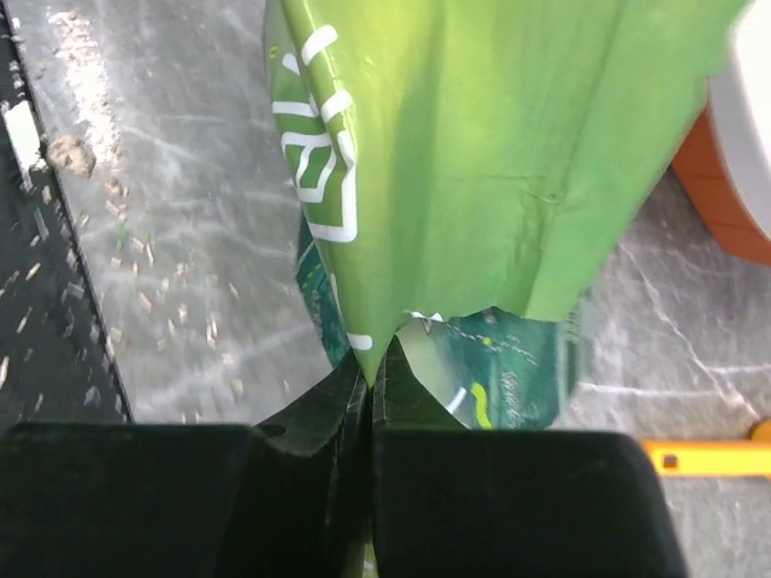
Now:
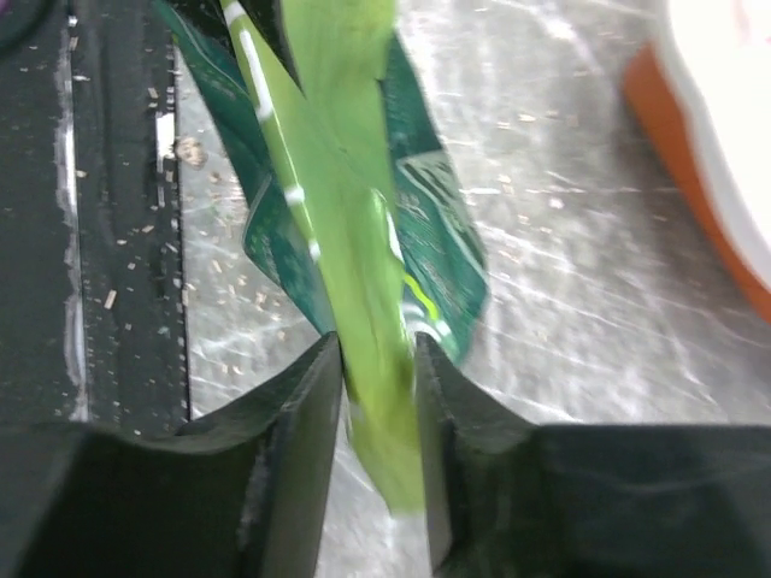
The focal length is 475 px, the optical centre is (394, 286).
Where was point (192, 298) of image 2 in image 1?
[119, 344]
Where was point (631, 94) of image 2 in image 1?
hidden
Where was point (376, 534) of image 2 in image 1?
hidden
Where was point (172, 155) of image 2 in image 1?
[43, 164]
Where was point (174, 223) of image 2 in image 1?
[69, 255]
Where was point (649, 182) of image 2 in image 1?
hidden
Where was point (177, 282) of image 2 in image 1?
[95, 330]
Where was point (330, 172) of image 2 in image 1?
moved
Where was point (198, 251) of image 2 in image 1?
[113, 285]
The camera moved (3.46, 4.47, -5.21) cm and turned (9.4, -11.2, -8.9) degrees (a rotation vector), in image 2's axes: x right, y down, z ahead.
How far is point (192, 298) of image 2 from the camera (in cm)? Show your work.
Match in image 1: (119, 344)
Lens distortion: small
With the camera's turn undone = (119, 344) rotated by (-9.4, 11.2, 8.9) degrees = (215, 382)
Disparity in y = 382 − 298 = 84 px
Pixels from centre = 382 − 286 = 96 px
Depth = (focal length × move down − pixels from centre × move ahead) / disparity = (475 × 4.47 − 96 × (-5.21)) / 84 = (2123.25 − (-500.16)) / 84 = 2623.41 / 84 = 31.2 cm
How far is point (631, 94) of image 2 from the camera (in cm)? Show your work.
Match in image 1: hidden, so can't triangulate
Depth by eye ≈ 32.1 cm
